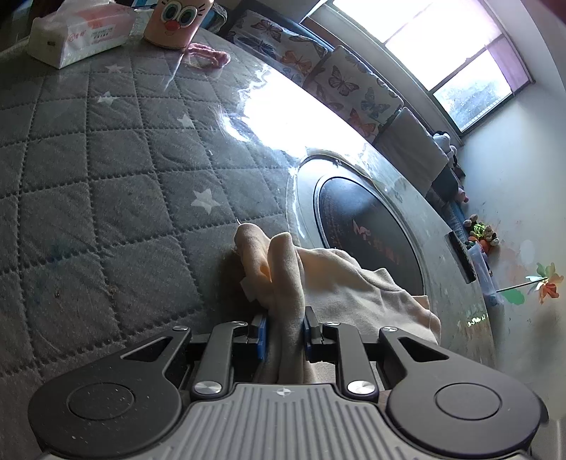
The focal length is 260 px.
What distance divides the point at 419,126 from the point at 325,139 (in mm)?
1678

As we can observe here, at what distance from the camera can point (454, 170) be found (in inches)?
81.20

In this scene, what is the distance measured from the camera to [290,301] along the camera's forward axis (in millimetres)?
136

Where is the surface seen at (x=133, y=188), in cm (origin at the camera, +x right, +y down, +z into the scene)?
(-10.6, -4.2, 16.0)

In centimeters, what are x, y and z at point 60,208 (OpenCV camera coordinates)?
(-14.1, -2.5, 11.8)

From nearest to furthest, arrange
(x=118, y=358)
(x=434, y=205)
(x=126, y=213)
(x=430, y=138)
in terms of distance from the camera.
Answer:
(x=118, y=358) < (x=126, y=213) < (x=430, y=138) < (x=434, y=205)

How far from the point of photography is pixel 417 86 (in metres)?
2.028

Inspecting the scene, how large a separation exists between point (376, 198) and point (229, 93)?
28.9 cm

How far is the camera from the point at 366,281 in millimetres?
222

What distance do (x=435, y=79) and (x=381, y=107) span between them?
1.300m

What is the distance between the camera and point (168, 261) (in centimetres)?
15.4

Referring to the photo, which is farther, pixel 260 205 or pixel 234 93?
pixel 234 93

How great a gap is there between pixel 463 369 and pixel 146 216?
7.28 inches

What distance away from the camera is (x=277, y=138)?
0.313m

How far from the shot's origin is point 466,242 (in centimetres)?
165.7

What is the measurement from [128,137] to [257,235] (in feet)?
0.451

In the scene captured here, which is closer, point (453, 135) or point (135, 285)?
point (135, 285)

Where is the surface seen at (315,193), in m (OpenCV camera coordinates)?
(0.036, -0.066, 0.305)

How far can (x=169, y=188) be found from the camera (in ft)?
0.589

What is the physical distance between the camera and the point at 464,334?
0.418 m

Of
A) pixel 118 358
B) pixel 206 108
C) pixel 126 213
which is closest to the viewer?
pixel 118 358

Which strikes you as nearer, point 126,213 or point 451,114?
point 126,213

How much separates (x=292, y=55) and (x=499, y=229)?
2023mm
